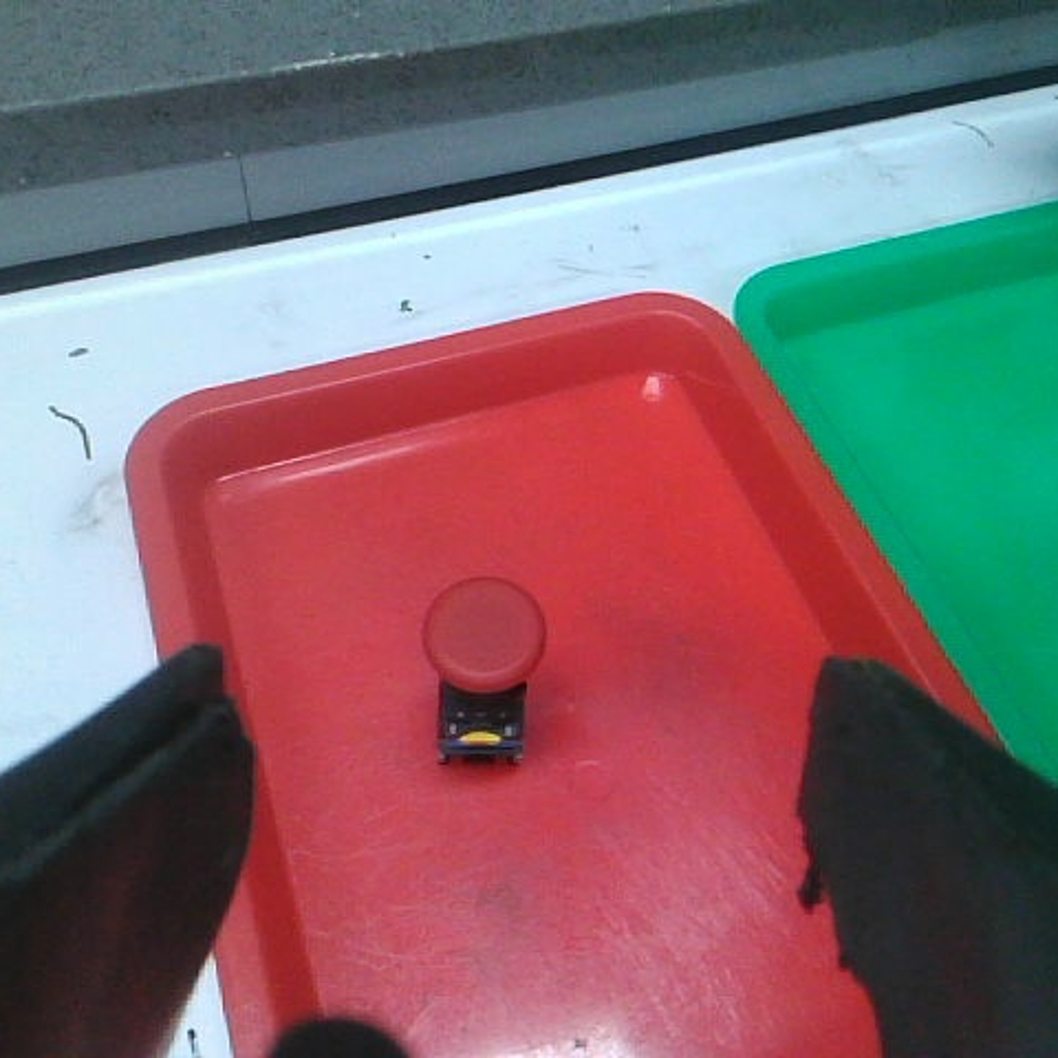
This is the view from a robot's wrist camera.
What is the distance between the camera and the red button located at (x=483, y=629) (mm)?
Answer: 329 mm
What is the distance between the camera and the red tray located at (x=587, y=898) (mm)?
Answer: 356 mm
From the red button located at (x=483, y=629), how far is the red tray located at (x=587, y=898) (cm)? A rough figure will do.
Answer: 10 cm
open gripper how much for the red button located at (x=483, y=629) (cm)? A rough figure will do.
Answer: 4 cm
